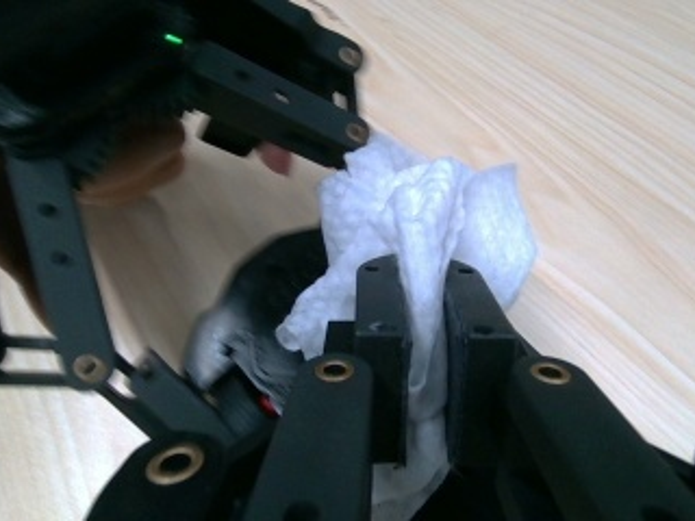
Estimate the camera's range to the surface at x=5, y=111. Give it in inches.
4
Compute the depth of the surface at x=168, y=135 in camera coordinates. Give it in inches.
6
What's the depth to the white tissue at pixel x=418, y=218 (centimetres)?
9
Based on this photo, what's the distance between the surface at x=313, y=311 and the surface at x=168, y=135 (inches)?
4
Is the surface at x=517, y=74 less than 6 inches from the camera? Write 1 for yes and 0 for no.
0
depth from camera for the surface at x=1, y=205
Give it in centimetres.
11
